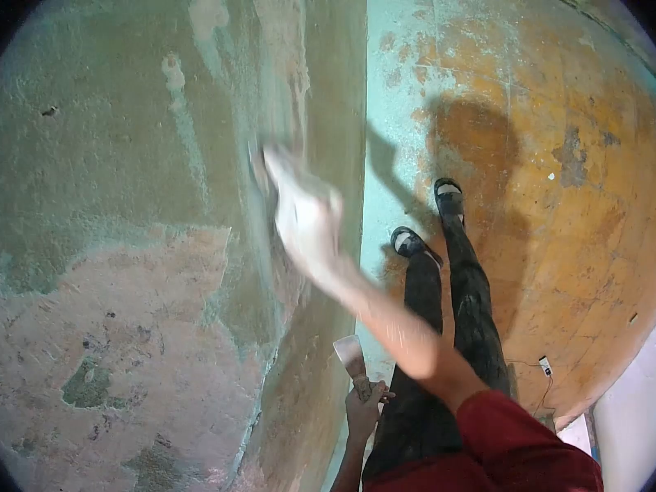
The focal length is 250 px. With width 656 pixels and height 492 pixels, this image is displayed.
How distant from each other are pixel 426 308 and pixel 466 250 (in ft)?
0.836

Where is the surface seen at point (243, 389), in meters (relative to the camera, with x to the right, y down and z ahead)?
(-0.102, 0.171, 0.254)

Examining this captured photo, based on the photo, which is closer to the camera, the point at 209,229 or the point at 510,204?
the point at 209,229

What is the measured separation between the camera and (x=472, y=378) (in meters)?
0.261

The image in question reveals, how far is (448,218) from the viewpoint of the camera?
2.952ft

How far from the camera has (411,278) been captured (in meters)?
0.919

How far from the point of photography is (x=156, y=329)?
13.5 centimetres

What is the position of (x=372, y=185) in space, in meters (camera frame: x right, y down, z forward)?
(0.183, -0.252, 1.018)

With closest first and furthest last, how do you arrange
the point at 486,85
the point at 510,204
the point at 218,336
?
the point at 218,336 < the point at 486,85 < the point at 510,204

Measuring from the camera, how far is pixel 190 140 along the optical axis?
14.8 centimetres

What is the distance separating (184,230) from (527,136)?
1.124 m

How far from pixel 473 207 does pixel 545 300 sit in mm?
743

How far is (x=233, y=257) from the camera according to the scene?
22.7 centimetres

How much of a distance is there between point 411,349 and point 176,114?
341 millimetres

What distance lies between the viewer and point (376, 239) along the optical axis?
3.615ft

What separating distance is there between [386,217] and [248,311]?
2.896ft

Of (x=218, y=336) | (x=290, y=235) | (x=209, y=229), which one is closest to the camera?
(x=209, y=229)

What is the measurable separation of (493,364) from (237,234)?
546mm

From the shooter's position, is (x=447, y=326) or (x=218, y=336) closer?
(x=218, y=336)

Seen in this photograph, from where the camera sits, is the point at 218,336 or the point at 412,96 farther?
the point at 412,96

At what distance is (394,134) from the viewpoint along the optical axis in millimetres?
887

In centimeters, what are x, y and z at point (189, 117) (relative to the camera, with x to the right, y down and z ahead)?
(-9.7, -9.2, 14.1)

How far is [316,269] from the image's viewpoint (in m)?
0.278
